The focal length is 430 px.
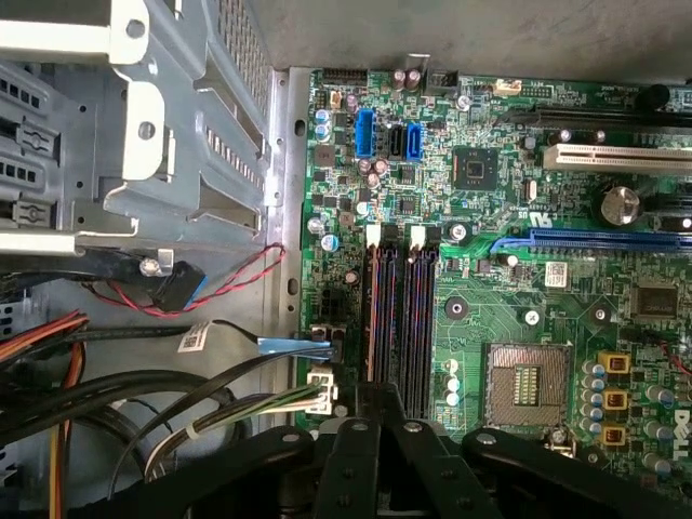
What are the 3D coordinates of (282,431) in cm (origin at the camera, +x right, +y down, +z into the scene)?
(-1.6, 4.3, 10.9)

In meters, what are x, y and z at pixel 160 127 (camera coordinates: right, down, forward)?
(-0.032, -0.024, 0.074)

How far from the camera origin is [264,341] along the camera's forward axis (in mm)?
202

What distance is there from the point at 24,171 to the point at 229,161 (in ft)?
0.410

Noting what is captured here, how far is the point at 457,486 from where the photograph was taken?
0.084 meters

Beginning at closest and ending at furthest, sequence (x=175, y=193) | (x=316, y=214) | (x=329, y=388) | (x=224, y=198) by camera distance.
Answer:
(x=175, y=193) < (x=224, y=198) < (x=329, y=388) < (x=316, y=214)

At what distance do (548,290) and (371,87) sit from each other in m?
0.138

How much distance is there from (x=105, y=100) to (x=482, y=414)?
26.1cm

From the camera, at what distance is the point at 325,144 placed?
215mm

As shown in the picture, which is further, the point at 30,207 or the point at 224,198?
the point at 30,207

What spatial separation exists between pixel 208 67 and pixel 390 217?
119 mm

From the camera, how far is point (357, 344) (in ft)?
0.706

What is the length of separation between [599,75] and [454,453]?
20.6cm

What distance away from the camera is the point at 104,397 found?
17.1 centimetres

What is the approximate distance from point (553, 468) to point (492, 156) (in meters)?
0.162

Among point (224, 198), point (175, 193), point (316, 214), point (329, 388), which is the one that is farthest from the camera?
point (316, 214)

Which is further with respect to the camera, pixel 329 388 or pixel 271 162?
pixel 271 162

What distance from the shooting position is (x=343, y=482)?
8.3 centimetres

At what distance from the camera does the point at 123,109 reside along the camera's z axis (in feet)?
0.751

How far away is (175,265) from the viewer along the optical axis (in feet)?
0.588

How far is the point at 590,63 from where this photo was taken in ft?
0.669

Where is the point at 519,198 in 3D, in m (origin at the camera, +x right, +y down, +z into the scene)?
(0.089, -0.034, 0.218)

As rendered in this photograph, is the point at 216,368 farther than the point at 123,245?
Yes
